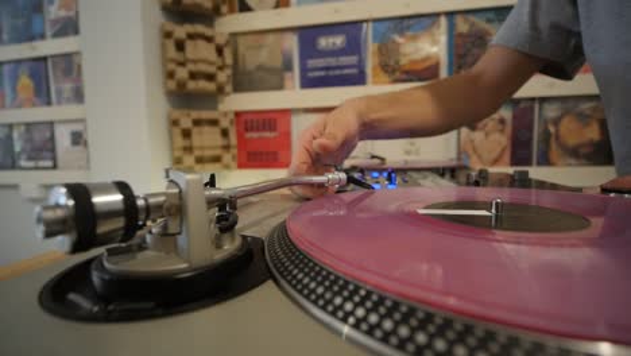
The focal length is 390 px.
1. How wide is the red record sleeve at pixel (263,139), so I know how far to open the claw in m?
0.3 meters
2. narrower than 0.14 meters, the record sleeve at pixel (573,132)? Return a boolean.
False
3. What distance is the record sleeve at pixel (573,132) from the camera at in m?
1.7 meters
